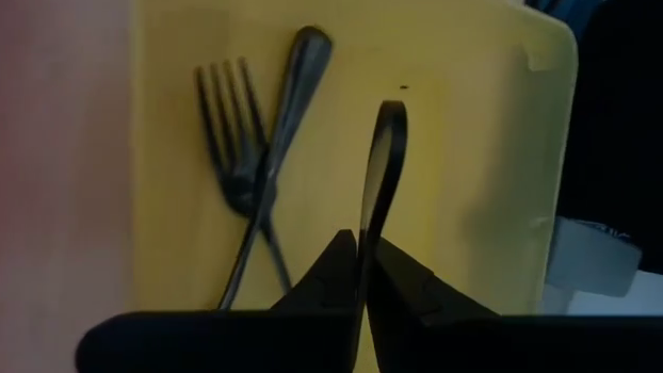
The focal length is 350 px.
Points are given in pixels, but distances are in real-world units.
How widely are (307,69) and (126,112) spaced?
3.15 inches

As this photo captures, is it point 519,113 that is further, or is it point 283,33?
point 519,113

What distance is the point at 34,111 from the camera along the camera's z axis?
0.398 feet

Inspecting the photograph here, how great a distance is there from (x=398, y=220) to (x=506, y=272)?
0.068m

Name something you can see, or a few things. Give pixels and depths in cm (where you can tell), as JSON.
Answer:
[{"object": "dark metal fork", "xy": [227, 133], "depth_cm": 15.4}, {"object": "slim dark grey metal utensil", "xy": [376, 175]}, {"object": "dark handle", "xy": [290, 91], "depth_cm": 16.4}]

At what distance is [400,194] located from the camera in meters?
0.213

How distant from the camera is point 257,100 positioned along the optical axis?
6.33 inches

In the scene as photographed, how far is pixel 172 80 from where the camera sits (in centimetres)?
14.2

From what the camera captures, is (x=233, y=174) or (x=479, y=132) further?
(x=479, y=132)

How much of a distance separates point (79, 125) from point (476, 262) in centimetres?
21.2

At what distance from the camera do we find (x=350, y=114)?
187 mm

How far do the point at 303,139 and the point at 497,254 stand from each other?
0.430ft

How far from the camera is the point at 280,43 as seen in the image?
0.163 metres

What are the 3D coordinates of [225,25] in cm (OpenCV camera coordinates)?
(-4.6, -7.0, 14.9)

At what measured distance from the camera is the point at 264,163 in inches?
6.47

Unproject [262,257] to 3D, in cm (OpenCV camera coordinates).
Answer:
(-3.5, 3.6, 17.3)

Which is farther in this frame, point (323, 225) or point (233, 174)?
point (323, 225)

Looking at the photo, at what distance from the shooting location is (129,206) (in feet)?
0.461
